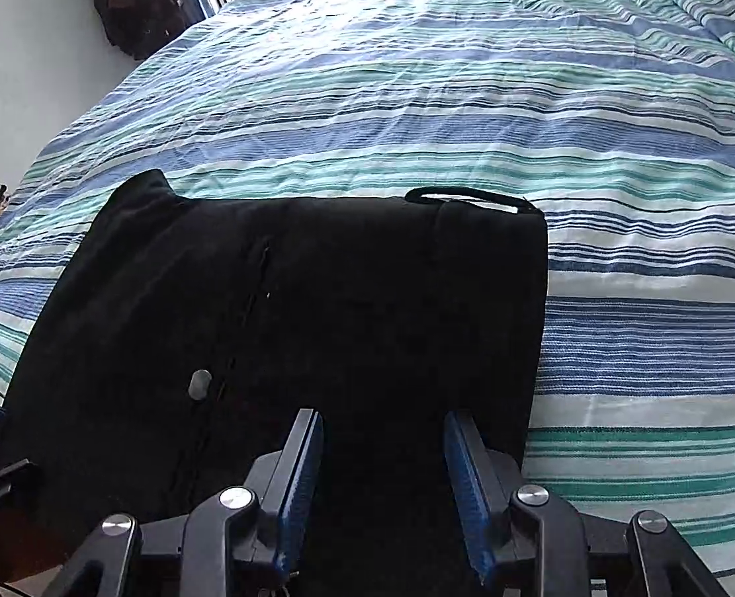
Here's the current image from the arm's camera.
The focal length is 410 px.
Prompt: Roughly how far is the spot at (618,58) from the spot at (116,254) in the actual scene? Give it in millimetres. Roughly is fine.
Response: 569

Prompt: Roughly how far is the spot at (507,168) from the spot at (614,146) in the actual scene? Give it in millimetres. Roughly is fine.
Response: 99

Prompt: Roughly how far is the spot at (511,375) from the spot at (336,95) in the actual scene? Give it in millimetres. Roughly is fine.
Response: 400

